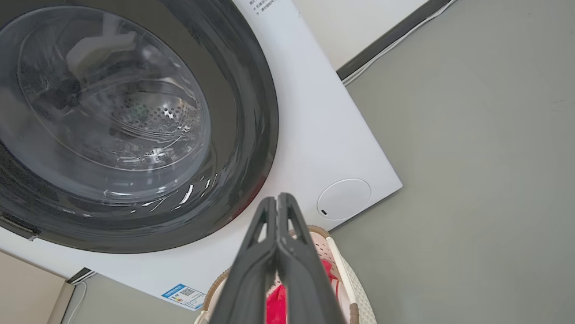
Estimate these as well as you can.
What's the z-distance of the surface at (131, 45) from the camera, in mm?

Approx. 367 mm.

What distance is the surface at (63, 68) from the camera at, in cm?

Approx. 36.8 cm.

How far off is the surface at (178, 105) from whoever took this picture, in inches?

Approx. 17.2 in.

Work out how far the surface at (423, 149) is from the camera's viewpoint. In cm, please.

Approx. 61.8 cm.

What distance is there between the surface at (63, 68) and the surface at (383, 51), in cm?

Approx. 82.1 cm.

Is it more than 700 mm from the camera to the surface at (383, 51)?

Yes.

